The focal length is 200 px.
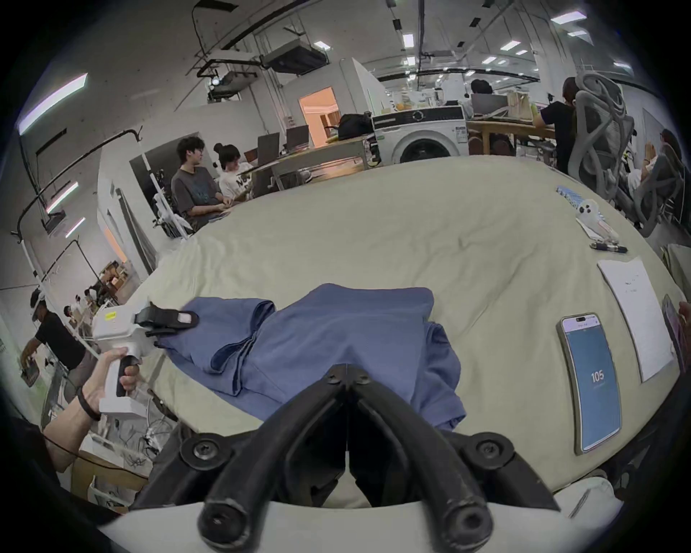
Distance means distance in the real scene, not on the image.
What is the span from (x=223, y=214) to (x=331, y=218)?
101.3cm

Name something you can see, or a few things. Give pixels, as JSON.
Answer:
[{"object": "blue shirt", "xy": [336, 337]}]

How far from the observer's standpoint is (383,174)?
759 millimetres

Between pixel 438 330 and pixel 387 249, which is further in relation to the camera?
pixel 387 249

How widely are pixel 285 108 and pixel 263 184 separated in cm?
488.1

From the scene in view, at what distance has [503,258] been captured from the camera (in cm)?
23.8

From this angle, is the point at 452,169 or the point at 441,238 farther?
the point at 452,169

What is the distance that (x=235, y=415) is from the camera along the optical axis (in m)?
0.176

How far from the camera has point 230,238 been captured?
653 mm

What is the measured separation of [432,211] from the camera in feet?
1.295

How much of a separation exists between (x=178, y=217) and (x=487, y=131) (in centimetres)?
359.4

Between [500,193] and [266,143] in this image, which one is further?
[266,143]

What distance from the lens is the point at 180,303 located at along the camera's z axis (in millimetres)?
408

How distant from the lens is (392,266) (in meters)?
0.296

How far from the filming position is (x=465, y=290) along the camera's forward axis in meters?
0.224

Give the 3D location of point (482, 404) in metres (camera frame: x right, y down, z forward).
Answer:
(0.117, 0.109, 0.126)

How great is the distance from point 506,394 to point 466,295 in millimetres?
126

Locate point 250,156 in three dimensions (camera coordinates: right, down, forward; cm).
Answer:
(-242.6, -308.0, 427.3)
